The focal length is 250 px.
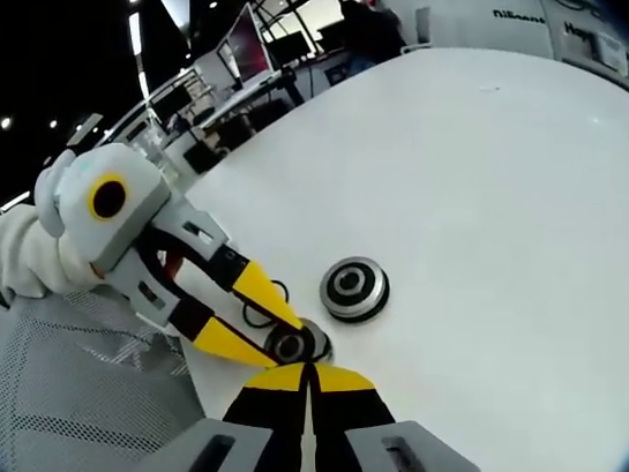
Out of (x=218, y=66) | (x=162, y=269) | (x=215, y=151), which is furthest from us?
(x=218, y=66)

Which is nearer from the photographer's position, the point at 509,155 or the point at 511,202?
the point at 511,202

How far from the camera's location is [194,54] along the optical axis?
10.893 ft

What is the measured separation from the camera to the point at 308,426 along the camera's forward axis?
4.29 inches

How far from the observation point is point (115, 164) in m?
0.100

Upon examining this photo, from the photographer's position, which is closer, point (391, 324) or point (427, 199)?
point (391, 324)

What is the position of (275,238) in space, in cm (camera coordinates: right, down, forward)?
(-3.9, 0.2, 23.9)

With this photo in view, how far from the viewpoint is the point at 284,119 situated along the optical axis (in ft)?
1.789

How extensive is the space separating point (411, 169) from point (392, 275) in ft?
0.399

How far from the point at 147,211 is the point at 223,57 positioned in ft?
17.084

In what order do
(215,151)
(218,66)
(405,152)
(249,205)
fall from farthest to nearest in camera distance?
1. (218,66)
2. (215,151)
3. (249,205)
4. (405,152)

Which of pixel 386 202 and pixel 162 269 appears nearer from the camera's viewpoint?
pixel 162 269

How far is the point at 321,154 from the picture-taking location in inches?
12.68

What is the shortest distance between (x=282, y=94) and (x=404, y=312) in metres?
2.103

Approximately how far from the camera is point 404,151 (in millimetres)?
247

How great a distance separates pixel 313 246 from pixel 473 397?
0.546ft

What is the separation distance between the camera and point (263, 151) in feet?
1.427

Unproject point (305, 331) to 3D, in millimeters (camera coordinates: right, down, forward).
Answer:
(-5, 56, 135)

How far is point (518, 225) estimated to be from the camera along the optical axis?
0.133m

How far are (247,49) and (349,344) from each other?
78.1 centimetres

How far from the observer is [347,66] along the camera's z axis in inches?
63.50

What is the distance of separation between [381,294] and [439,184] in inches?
4.85

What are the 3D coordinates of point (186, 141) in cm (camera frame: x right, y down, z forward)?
(-179.0, -134.5, 291.4)
